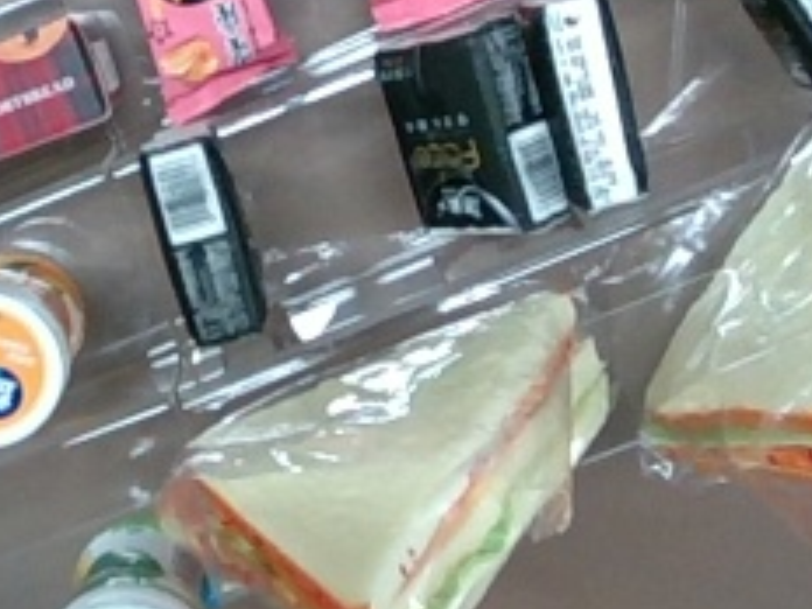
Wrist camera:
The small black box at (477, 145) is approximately 5.2 cm in width.
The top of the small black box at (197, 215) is 14.5 cm above the tabletop.
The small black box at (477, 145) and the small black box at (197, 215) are 9.9 cm apart.
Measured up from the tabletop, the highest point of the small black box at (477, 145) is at 14.4 cm.
